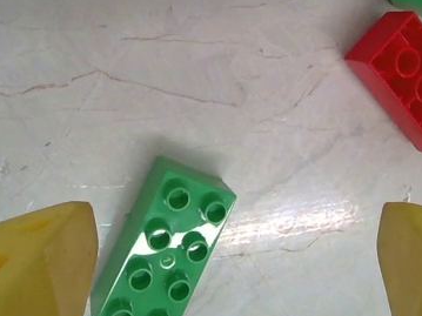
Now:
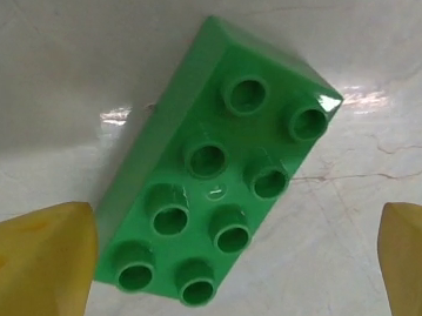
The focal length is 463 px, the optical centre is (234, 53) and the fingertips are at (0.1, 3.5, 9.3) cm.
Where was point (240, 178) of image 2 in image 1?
[180, 250]
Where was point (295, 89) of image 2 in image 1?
[207, 192]
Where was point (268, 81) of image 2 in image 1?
[189, 190]
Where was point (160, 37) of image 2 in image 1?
[130, 170]
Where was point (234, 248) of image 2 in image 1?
[181, 297]
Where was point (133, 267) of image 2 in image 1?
[119, 313]
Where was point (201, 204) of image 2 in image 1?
[159, 270]
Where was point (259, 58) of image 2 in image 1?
[185, 175]
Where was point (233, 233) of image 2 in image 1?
[179, 286]
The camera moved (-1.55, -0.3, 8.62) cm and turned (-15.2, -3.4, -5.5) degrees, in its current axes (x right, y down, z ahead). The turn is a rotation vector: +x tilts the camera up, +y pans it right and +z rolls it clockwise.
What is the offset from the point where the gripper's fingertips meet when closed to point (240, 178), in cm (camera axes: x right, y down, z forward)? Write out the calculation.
Match in image 1: (180, 250)
Lens distortion: small
With the camera's turn undone = (180, 250) rotated by (15.2, 3.4, 5.5) degrees = (199, 112)
Parallax in y = 112 - 178 = -66 px
Pixels from centre = 112 - 53 = 59 px
Depth = (focal length · move down - pixels from centre · move ahead) / parallax = (463 · (-0.3) - 59 · 8.62) / (-66) = (-138.9 - 508.58) / (-66) = -647.48 / (-66) = 9.8 cm
Right of the camera = (x - centre x) · depth / focal length = (240 - 234) · 9.8 / 463 = 0.1 cm
Down from the camera = (y - centre y) · depth / focal length = (178 - 53) · 9.8 / 463 = 2.6 cm
Offset = (right, down, depth) - fingertips = (0.1, 2.6, 9.8) - (0.1, 3.5, 9.3) = (0.0, -0.9, 0.5) cm
Would closing now pinch that exact spot? maybe
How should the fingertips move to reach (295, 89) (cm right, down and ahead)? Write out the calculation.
Match in image 1: (207, 192)
Lens distortion: small
With the camera's turn undone = (207, 192) rotated by (15.2, 3.4, 5.5) degrees = (228, 63)
Parallax in x = 228 - 295 = -67 px
Pixels from centre = 228 - 234 = -6 px
Depth = (focal length · move right - pixels from centre · move ahead) / parallax = (463 · (-1.55) - (-6) · 8.62) / (-67) = (-717.65 - (-51.72)) / (-67) = -665.93 / (-67) = 9.9 cm
Right of the camera = (x - centre x) · depth / focal length = (295 - 234) · 9.9 / 463 = 1.3 cm
Down from the camera = (y - centre y) · depth / focal length = (89 - 53) · 9.9 / 463 = 0.8 cm
Offset = (right, down, depth) - fingertips = (1.3, 0.8, 9.9) - (0.1, 3.5, 9.3) = (1.2, -2.7, 0.6) cm
Would closing now pinch that exact spot? no
